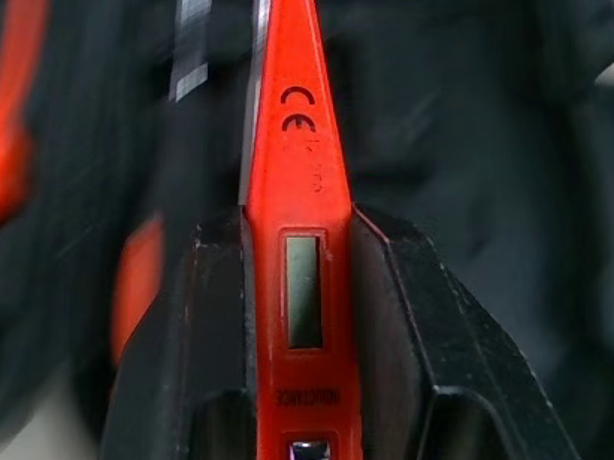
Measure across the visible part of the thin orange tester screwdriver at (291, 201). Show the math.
True size ≈ 1.5 cm
Opposite edges: (246, 203), (349, 200)
Size in the image = √((349 - 246)² + (203 - 200)²) = 103 px
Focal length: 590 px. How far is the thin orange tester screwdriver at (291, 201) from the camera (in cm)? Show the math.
Distance = focal length × true size / size in the image = 590 × 1.5 / 103 = 8.6 cm
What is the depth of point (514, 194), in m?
0.160
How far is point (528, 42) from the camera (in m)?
0.168
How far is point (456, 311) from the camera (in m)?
0.066
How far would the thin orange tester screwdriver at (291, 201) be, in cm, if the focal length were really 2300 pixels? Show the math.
Distance = focal length × true size / size in the image = 2300 × 1.5 / 103 = 33.5 cm
